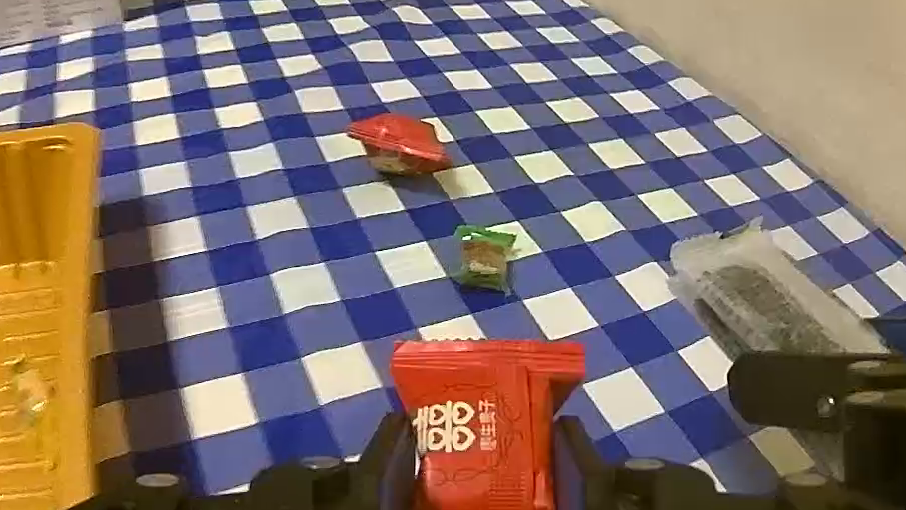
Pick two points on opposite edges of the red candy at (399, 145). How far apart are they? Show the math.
True size: about 3.4 cm
Opposite edges: (397, 114), (402, 177)
Size in the image = sqrt((402 - 397)^2 + (177 - 114)^2) = 63 px
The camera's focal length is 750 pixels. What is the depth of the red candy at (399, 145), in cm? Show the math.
Distance = focal length * true size / size in the image = 750 * 3.4 / 63 = 40.5 cm
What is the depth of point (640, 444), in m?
0.30
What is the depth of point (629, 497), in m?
0.10
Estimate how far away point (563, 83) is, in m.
0.54
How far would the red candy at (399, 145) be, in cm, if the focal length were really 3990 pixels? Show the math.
Distance = focal length * true size / size in the image = 3990 * 3.4 / 63 = 215.3 cm
